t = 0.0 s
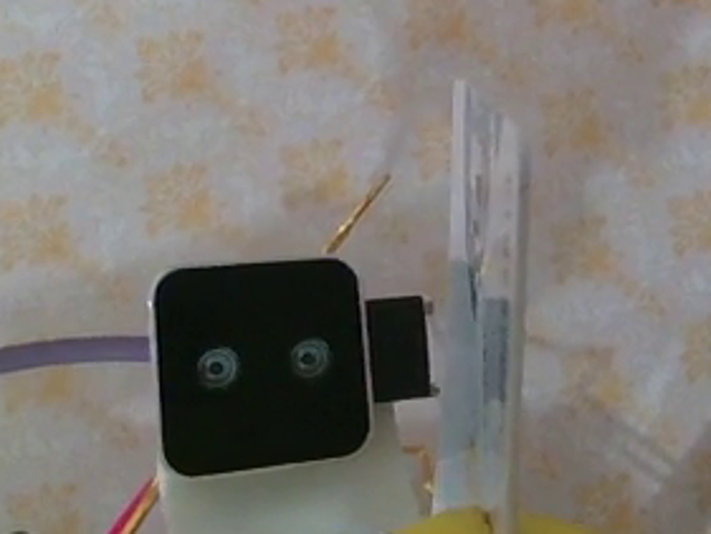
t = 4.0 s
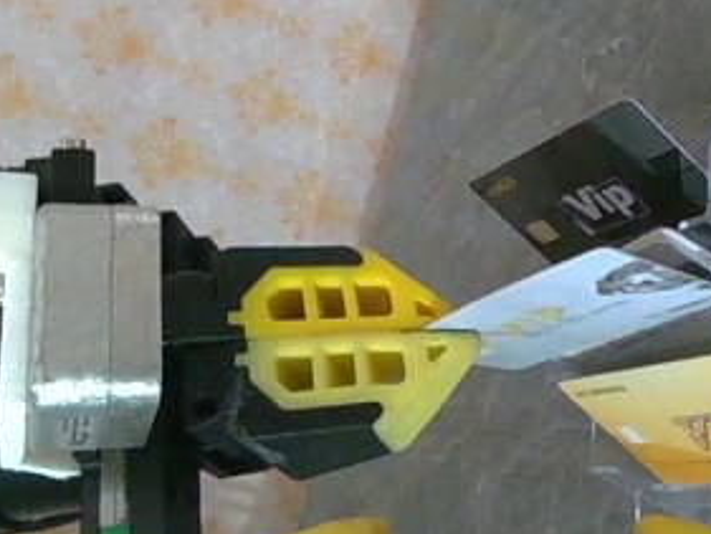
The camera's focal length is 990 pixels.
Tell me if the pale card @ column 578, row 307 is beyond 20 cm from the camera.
Yes

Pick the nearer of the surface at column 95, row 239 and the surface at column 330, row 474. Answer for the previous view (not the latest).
surface at column 330, row 474

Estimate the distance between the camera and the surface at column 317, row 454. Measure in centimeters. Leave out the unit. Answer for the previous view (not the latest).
20.5

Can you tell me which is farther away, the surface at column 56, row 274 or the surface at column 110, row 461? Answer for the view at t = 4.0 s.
surface at column 110, row 461

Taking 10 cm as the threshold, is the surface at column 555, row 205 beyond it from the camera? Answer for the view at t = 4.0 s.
Yes

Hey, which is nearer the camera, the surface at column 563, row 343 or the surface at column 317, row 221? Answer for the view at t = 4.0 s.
surface at column 563, row 343

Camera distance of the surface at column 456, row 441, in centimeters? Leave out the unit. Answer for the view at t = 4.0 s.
52.8

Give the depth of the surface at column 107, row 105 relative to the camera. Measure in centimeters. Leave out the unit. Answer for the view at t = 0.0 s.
69.0

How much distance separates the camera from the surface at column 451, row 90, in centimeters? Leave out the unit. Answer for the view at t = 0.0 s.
70.5

